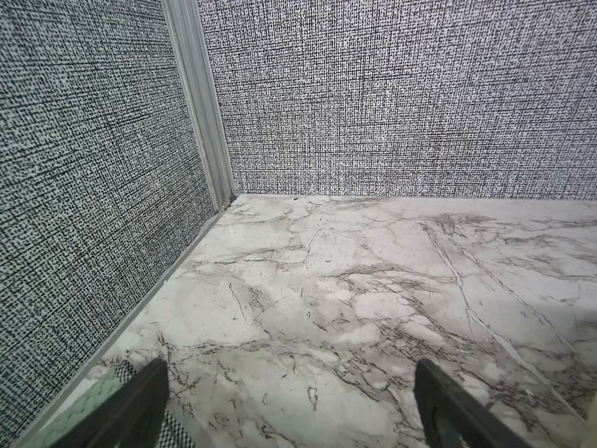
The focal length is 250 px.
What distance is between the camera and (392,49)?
0.393 m

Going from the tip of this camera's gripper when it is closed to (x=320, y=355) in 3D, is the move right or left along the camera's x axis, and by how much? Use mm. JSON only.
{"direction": "right", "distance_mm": 24}

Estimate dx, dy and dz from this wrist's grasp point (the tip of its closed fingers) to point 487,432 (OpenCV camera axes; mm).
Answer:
(52, -4, -31)

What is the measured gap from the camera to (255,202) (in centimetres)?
45.9

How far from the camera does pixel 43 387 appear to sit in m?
0.238

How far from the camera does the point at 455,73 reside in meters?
0.395

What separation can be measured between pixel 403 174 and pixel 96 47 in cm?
47.9

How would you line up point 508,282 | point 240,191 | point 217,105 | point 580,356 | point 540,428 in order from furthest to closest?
point 240,191
point 217,105
point 508,282
point 580,356
point 540,428

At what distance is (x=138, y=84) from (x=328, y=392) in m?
0.417

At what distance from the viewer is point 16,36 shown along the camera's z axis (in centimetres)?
22.0

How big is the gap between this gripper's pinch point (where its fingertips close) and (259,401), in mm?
126

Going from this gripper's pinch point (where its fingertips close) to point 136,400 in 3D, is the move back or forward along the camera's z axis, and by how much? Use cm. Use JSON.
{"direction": "back", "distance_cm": 2.3}

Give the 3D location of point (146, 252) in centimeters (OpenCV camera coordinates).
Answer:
(-22.5, 4.0, 35.7)

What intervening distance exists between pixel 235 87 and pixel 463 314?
1.517 ft

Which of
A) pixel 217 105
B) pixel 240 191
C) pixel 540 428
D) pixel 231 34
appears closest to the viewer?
pixel 540 428

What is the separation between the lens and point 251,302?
0.885 feet

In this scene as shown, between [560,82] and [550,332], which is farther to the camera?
[560,82]

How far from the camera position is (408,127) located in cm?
43.7

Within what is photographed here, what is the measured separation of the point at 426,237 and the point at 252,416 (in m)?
0.288

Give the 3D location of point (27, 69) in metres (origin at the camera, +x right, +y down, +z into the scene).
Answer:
(-0.261, -0.139, 0.229)

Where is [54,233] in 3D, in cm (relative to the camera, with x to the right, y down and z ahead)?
(-26.2, 1.0, 25.4)

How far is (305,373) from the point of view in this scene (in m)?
0.207

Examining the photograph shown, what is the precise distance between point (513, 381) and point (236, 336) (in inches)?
8.95

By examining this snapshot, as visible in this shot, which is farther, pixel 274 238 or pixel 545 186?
pixel 545 186

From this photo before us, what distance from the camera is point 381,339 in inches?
9.04

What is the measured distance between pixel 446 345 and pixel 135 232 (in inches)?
15.46
